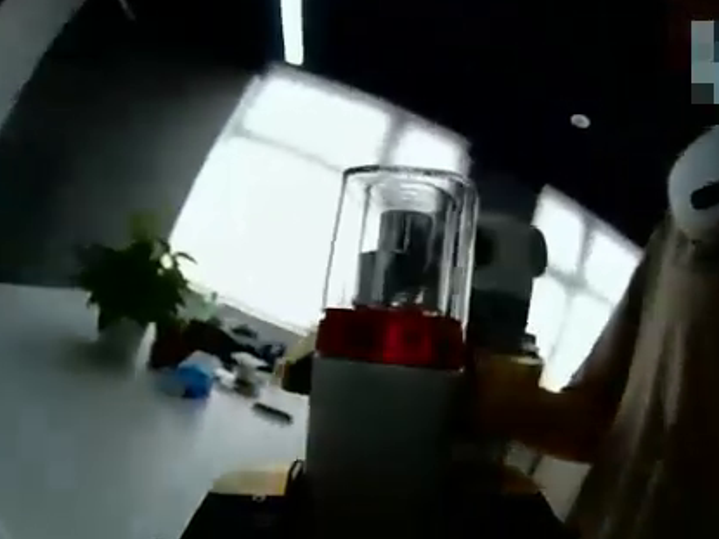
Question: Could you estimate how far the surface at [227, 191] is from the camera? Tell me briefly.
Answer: 2.29 m or so.

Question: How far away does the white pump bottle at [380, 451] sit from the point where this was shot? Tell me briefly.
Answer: Depth: 0.08 m.

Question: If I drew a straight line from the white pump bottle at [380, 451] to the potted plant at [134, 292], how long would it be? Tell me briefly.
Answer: roughly 0.94 m

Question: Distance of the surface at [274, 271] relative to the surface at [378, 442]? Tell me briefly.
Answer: Looks like 2.27 m.

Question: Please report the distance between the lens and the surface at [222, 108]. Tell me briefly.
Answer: About 2.27 m.

